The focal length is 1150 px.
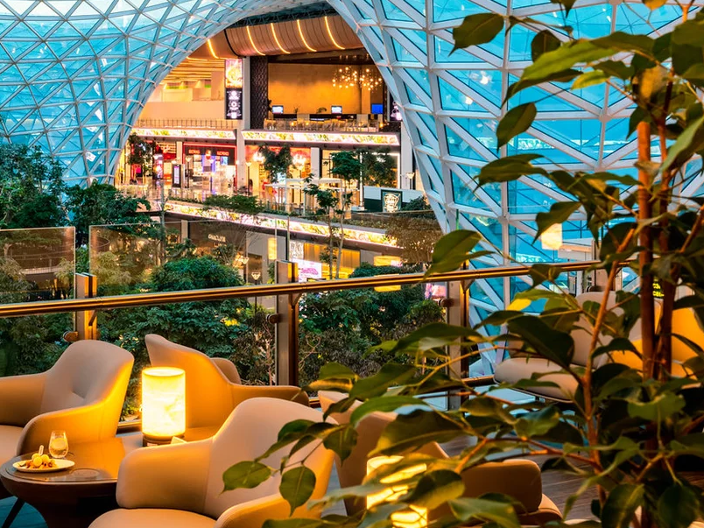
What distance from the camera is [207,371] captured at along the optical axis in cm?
710

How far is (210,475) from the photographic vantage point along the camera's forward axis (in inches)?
230

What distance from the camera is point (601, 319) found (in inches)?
76.0

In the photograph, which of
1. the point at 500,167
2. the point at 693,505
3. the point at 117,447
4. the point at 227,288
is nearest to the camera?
the point at 693,505

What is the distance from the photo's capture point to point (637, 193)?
1.96 m

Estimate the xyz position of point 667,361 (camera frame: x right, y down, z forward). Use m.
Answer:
(0.49, 0.16, 1.96)

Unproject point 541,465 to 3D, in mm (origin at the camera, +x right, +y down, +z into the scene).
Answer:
(333, 365, 2176)

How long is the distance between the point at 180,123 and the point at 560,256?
54.4m

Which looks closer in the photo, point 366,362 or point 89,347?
point 89,347

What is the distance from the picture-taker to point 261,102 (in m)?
70.2

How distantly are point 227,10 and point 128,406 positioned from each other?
38496 mm

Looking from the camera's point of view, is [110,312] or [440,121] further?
[440,121]

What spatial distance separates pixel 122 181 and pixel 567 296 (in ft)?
245

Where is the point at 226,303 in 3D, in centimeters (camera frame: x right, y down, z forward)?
(-100, 31, 910)

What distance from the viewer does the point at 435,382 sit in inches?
73.5

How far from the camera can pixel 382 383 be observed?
1787 millimetres

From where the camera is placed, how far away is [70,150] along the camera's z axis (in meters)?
47.7

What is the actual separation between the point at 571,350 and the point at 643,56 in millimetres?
446

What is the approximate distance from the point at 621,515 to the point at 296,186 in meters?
60.5

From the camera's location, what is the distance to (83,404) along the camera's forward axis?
23.0 feet

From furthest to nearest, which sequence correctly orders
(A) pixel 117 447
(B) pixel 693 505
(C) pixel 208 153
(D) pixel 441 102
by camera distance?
(C) pixel 208 153, (D) pixel 441 102, (A) pixel 117 447, (B) pixel 693 505

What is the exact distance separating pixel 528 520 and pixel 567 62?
3.02 meters

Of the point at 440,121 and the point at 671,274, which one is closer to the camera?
the point at 671,274
